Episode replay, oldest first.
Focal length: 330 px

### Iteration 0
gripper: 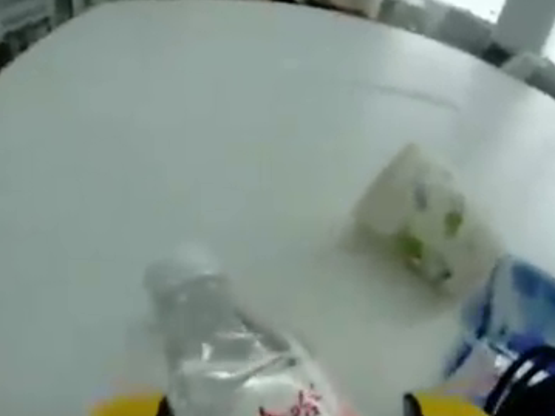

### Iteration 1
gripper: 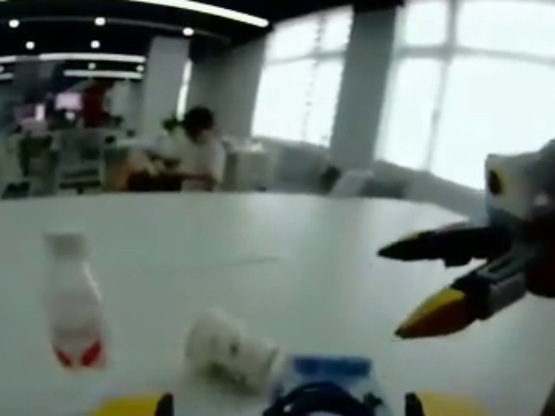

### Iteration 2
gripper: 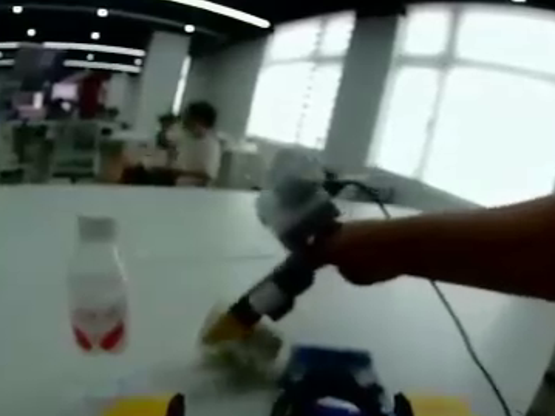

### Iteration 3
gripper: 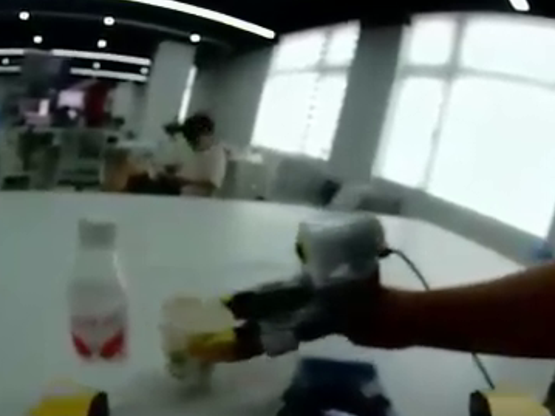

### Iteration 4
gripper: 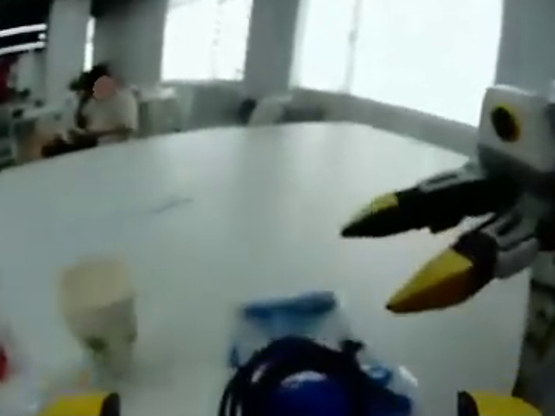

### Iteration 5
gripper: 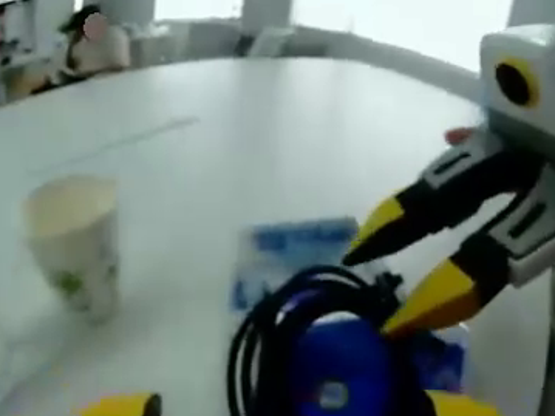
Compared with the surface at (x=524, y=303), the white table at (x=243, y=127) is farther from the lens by 0.275 m.
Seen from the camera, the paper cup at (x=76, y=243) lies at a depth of 0.150 m.
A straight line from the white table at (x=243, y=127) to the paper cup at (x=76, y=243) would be 0.402 m long.
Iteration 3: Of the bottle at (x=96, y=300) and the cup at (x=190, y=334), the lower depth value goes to the bottle.
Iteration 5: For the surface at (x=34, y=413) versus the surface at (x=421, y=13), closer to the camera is the surface at (x=34, y=413).
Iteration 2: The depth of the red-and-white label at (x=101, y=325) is 0.222 m.
